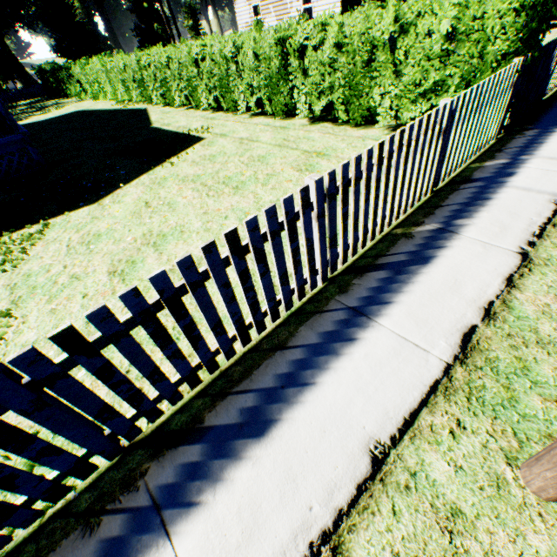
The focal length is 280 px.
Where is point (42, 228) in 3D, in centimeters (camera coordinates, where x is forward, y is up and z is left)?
(573, 103, 486)

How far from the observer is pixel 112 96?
18438 mm

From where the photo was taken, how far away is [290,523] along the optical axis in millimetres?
1708

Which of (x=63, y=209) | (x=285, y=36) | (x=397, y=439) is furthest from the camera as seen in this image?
(x=285, y=36)

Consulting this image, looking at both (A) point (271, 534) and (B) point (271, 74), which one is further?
(B) point (271, 74)

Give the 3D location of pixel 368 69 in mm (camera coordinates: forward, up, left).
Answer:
(6059, 4553, -1960)

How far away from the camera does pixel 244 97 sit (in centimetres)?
1003

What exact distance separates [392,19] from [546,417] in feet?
22.5

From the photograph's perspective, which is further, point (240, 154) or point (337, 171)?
point (240, 154)

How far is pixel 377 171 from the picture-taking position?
300cm

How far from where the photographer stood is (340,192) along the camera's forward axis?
2.74 metres

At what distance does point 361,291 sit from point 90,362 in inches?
96.6

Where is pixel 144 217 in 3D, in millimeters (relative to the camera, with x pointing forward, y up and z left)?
(5371, 1183, 2576)

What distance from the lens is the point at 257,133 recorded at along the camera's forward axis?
8352 mm

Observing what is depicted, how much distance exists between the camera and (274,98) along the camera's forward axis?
27.5ft

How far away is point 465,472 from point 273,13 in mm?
26828

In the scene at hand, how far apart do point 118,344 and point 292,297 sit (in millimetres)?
1874

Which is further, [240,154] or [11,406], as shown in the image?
[240,154]

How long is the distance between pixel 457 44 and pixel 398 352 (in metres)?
5.78

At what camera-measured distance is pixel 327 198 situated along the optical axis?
2.64 m

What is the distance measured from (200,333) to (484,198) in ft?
13.7

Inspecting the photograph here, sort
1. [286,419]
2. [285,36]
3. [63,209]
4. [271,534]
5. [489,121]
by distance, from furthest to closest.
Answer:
[285,36]
[63,209]
[489,121]
[286,419]
[271,534]

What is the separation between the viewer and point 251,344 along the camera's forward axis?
2.79 m
